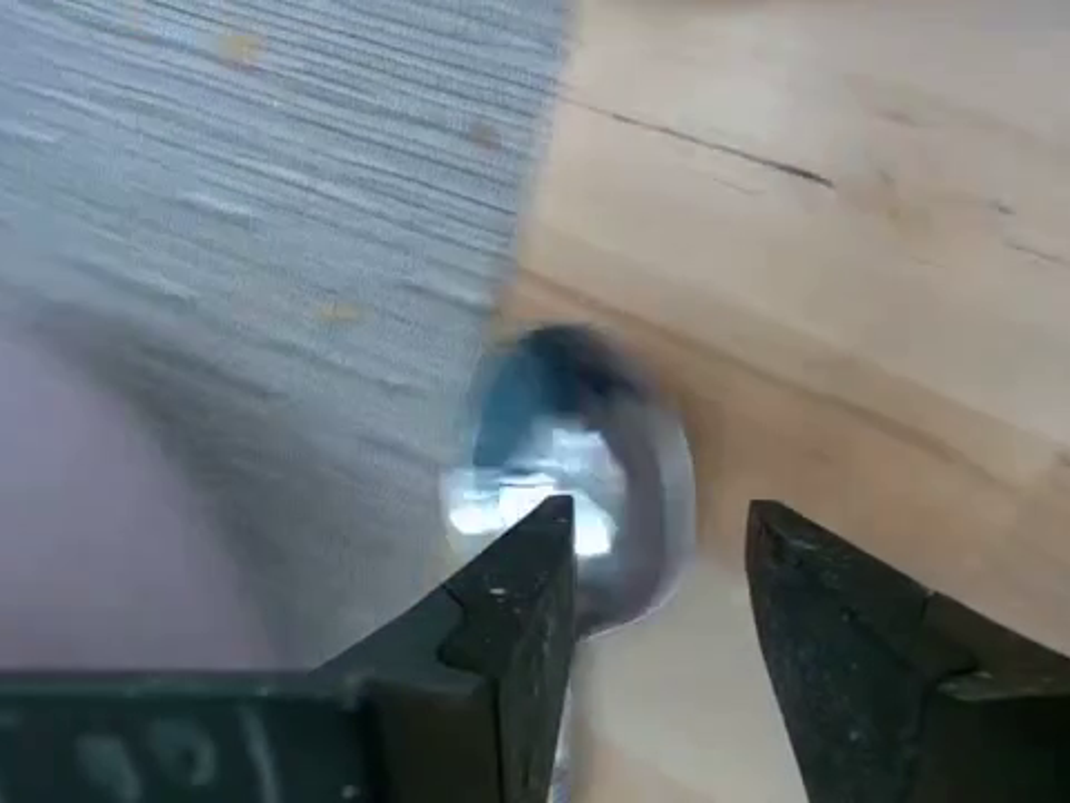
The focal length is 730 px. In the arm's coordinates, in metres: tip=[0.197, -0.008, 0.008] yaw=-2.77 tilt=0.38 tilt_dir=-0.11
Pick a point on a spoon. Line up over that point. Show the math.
Spoon: at (576, 433)
Spot straight below the gripper: (682, 514)
Error right in the image ≈ -0.016 m
Error up in the image ≈ 0.013 m
Image right, in the arm's axes = (cos(yaw), sin(yaw)) = (cos(-2.77), sin(-2.77)) = (-0.932, -0.363)
Image up, in the arm's axes = (-sin(yaw), cos(yaw)) = (0.363, -0.932)
Move = error right · image right + error up · image up = -0.016 · (-0.932, -0.363) + 0.013 · (0.363, -0.932) = (0.020, -0.006) m
Target = tip + move = (0.197, -0.008) + (0.020, -0.006) = (0.217, -0.014) m
Distance to move = √(0.020² + (-0.006)²) = 0.021 m
Lined up to begin with (within 0.02 m)? 0.021 ≥ 0.02, so no
